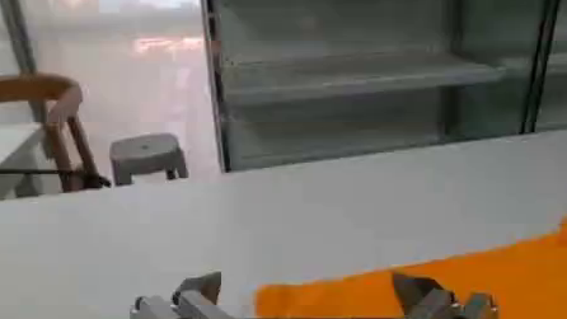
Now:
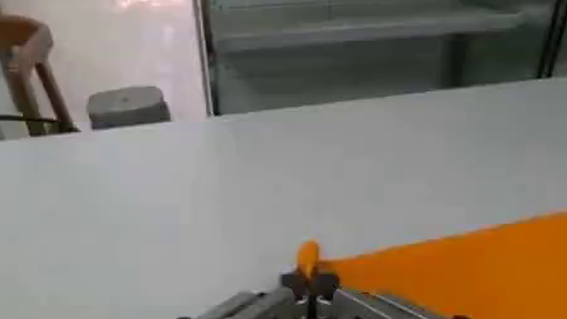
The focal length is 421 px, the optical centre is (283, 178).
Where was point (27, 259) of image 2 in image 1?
[87, 289]
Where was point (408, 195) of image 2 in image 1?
[372, 240]
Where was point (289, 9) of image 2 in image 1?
[294, 64]
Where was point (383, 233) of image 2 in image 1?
[348, 269]
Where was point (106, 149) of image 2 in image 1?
[139, 202]
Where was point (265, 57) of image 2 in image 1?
[272, 107]
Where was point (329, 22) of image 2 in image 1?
[330, 77]
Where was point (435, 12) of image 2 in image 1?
[427, 65]
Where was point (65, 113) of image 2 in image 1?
[90, 160]
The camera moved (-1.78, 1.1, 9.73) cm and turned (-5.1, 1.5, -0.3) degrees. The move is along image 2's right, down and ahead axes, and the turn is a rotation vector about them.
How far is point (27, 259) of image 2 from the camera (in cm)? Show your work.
Same point in image 1: (87, 289)
Lens distortion: small
Without the rotation = (87, 289) rotated by (5.1, -1.5, 0.3) degrees = (77, 250)
Disparity in x = 77 - 27 = 50 px
Pixels from centre = 77 - 283 = -206 px
Depth = (focal length · move right - pixels from centre · move ahead) / disparity = (421 · (-1.78) - (-206) · 9.73) / 50 = (-749.38 - (-2004.38)) / 50 = 1255 / 50 = 25.1 cm
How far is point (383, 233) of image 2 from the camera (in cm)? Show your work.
Same point in image 1: (348, 269)
Lens distortion: small
Without the rotation = (348, 269) rotated by (5.1, -1.5, 0.3) degrees = (335, 230)
Disparity in x = 335 - 383 = -48 px
Pixels from centre = 335 - 283 = 52 px
Depth = (focal length · move right - pixels from centre · move ahead) / disparity = (421 · (-1.78) - 52 · 9.73) / (-48) = (-749.38 - 505.96) / (-48) = -1255.34 / (-48) = 26.2 cm
